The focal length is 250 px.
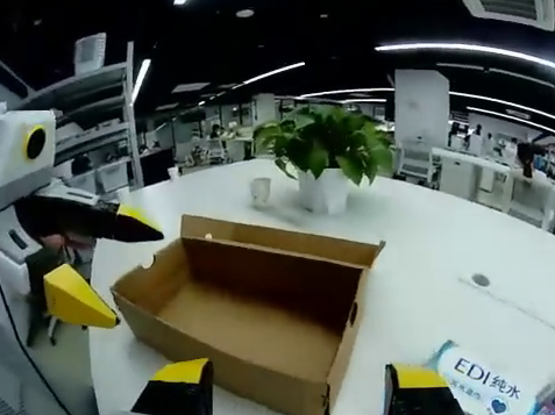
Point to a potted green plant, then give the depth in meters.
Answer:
(327, 157), 0.551 meters

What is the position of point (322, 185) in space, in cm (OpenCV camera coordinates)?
(11.8, -6.0, 64.1)

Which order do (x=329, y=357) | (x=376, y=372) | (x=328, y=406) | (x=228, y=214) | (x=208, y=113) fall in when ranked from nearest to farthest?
1. (x=328, y=406)
2. (x=376, y=372)
3. (x=329, y=357)
4. (x=228, y=214)
5. (x=208, y=113)

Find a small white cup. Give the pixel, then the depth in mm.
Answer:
[261, 192], 737 mm

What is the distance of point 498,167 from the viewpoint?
2110mm

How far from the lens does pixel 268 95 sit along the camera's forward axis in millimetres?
5900

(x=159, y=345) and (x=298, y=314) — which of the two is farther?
(x=298, y=314)

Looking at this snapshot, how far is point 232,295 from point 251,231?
164 millimetres

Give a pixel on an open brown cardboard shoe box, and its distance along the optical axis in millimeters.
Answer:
(251, 319), 308 millimeters

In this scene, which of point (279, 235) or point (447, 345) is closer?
point (447, 345)

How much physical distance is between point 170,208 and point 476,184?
3533mm

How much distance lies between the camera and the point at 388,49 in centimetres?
353.3

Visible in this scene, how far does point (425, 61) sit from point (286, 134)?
5.38m

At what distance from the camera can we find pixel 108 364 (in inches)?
8.93

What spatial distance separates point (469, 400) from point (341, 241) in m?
0.33

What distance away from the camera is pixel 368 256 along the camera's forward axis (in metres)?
0.39

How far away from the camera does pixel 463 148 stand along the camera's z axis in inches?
160.23

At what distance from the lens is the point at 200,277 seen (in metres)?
0.39

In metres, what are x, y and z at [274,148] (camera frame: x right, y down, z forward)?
(-0.011, -0.160, 0.649)

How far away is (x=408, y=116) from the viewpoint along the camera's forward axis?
180.72 inches
